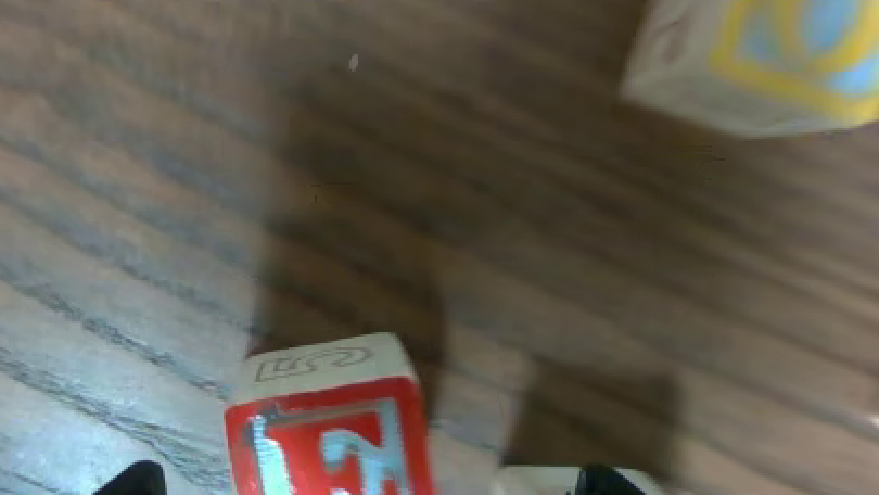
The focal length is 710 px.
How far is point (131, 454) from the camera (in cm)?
13.6
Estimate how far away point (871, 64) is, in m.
0.105
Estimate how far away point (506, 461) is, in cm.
13.9
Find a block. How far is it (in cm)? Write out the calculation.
Location: (326, 415)
Edge pixels: (233, 477), (425, 443)
Size in the image = √((425 - 233)² + (477 - 443)²) = 195 px
True size ≈ 3.0 cm
Distance from the camera = focal length × true size / size in the image = 710 × 3.0 / 195 = 10.9 cm
